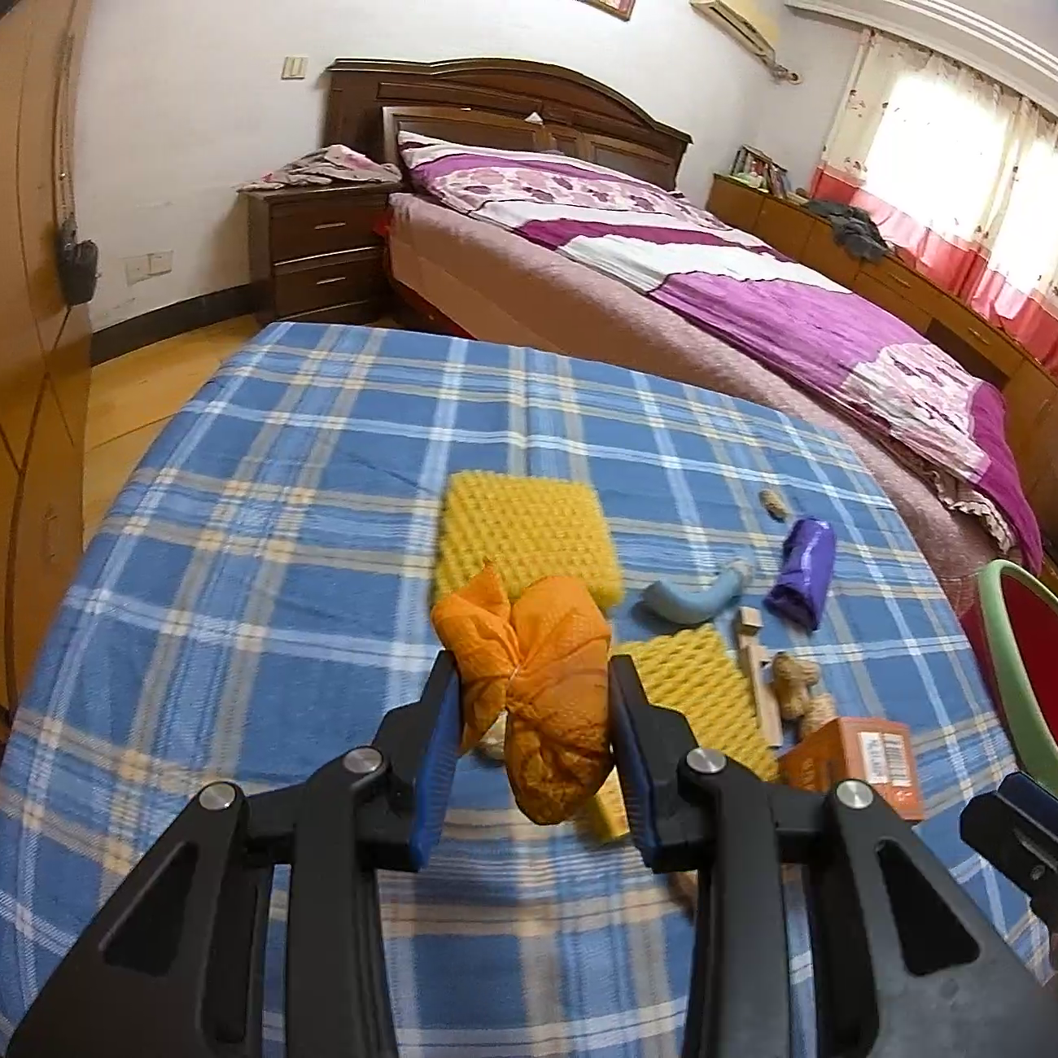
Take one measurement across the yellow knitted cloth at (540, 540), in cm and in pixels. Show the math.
Physical span ≈ 8.2 cm
Edges: (439, 533), (613, 545)
Apparent span = √((613 − 439)² + (545 − 533)²) = 174 px
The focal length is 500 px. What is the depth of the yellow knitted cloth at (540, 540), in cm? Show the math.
Distance = focal length × physical span ÷ apparent span = 500 × 8.2 ÷ 174 = 23.6 cm
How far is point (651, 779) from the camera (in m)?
0.073
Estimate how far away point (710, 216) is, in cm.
213.1
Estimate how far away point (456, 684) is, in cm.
10.6
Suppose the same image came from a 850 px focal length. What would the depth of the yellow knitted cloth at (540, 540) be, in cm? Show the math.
Distance = focal length × physical span ÷ apparent span = 850 × 8.2 ÷ 174 = 40.1 cm
